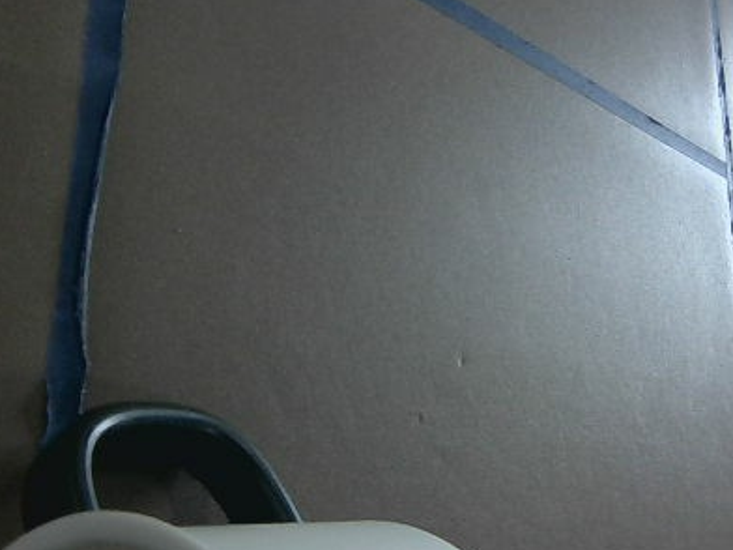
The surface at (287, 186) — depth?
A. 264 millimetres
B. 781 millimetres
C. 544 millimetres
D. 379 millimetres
A.
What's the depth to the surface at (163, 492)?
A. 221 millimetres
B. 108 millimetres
A.
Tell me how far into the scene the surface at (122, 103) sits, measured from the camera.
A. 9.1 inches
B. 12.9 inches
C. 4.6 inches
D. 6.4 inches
A.
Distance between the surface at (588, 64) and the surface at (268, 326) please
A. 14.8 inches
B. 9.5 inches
B.
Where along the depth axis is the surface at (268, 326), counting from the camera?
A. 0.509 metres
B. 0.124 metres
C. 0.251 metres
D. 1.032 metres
C.
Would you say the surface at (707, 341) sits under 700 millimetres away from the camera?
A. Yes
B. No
A.
